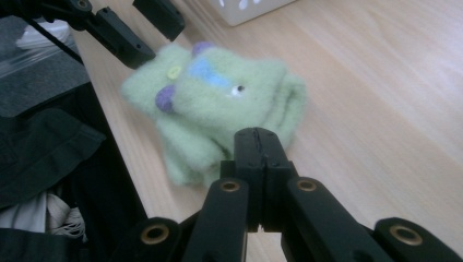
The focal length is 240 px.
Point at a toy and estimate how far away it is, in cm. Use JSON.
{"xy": [215, 103], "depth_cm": 13.6}
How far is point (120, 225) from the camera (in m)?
0.231
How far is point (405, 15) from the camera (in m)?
0.222
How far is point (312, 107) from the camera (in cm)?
18.3
